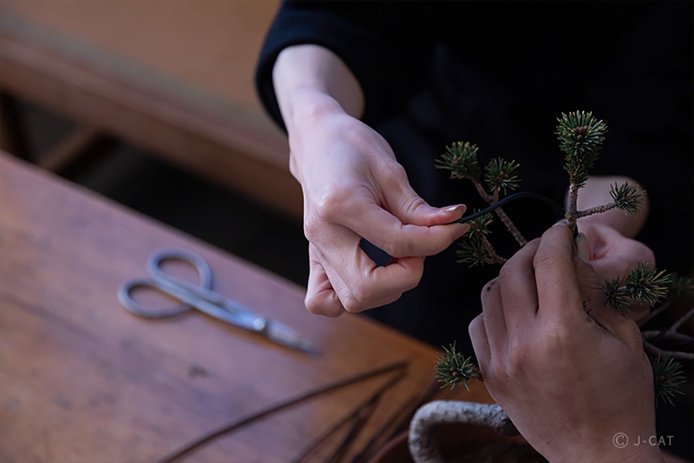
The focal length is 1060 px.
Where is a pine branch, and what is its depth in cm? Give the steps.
Position in the image: (578, 153)
Opposite edges: (572, 232), (582, 111)
Span in the image = sqrt((582 - 572)^2 + (232 - 111)^2) = 121 px
Real span ≈ 6.5 cm
Depth = focal length * real span / span in the image = 1060 * 6.5 / 121 = 56.9 cm
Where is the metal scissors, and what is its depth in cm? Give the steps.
Position in the image: (202, 300)
Opposite edges: (129, 279), (312, 345)
Span in the image = sqrt((312 - 129)^2 + (345 - 279)^2) = 195 px
Real span ≈ 16.7 cm
Depth = focal length * real span / span in the image = 1060 * 16.7 / 195 = 90.8 cm
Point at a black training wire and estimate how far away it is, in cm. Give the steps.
Position in the image: (509, 200)
Opposite edges: (451, 222), (558, 204)
Span in the image = sqrt((558 - 451)^2 + (222 - 204)^2) = 109 px
Real span ≈ 6.2 cm
Depth = focal length * real span / span in the image = 1060 * 6.2 / 109 = 60.3 cm
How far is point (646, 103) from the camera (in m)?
0.979
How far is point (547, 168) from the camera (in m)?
0.886
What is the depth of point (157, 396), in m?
0.849
